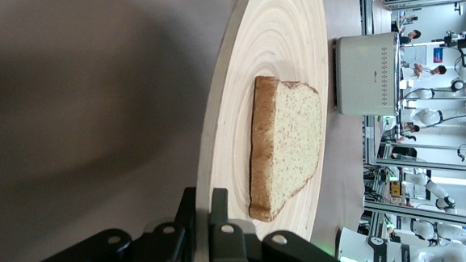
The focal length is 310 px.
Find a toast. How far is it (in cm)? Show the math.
Position in the image: (287, 140)
Endpoints: (282, 209), (289, 82)
Size in pixels = sqrt((289 - 282)^2 + (209 - 82)^2) = 127 px
True size: about 10.2 cm
Distance from the camera = focal length * true size / size in pixels = 310 * 10.2 / 127 = 24.9 cm
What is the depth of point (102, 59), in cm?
24.1
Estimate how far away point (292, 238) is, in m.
0.111
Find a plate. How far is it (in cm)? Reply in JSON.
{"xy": [275, 24], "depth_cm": 23.8}
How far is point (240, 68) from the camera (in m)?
0.199
